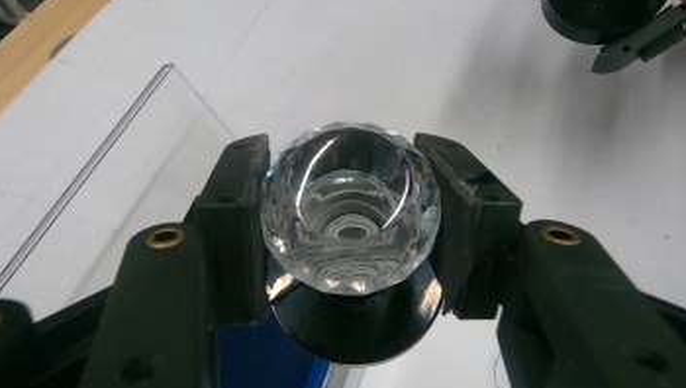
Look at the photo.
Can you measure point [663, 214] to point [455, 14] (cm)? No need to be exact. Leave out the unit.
21
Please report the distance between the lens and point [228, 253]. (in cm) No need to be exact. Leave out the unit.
8
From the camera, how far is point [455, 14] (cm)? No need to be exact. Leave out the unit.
35
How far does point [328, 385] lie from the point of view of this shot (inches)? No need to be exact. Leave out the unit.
8
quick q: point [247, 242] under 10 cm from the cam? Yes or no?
yes
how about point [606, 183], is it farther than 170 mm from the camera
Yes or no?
yes
